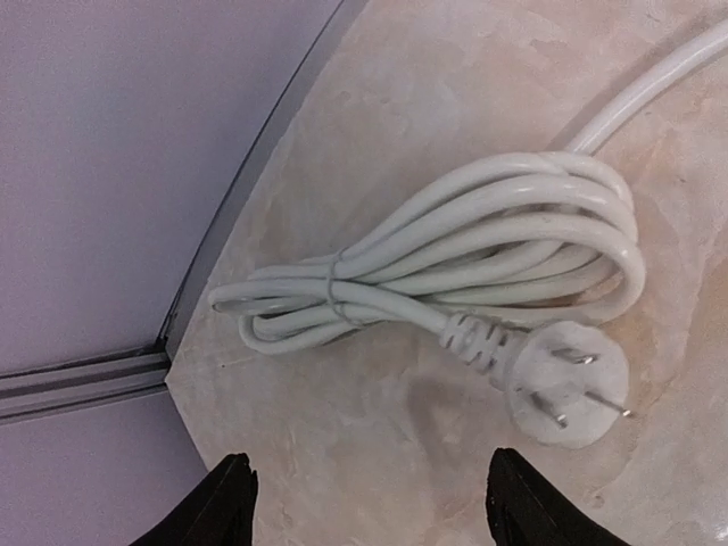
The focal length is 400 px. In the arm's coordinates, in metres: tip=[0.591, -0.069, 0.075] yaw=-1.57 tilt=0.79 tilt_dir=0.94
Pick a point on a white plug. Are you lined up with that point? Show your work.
White plug: at (562, 374)
Where the gripper would land, going straight down: (473, 403)
Error right in the image ~ 0.037 m
Error up in the image ~ 0.020 m
Image right, in the arm's axes = (cos(yaw), sin(yaw)) = (cos(-1.57), sin(-1.57)) = (0.001, -1.000)
Image up, in the arm's axes = (-sin(yaw), cos(yaw)) = (1.000, 0.001)
Move = error right * image right + error up * image up = 0.037 * (0.001, -1.000) + 0.020 * (1.000, 0.001) = (0.020, -0.037) m
Target = tip + move = (0.591, -0.069) + (0.020, -0.037) = (0.611, -0.106) m
Distance to move = sqrt(0.020**2 + (-0.037)**2) = 0.042 m
Lined up (within 0.02 m)? 0.042 >= 0.02, so no
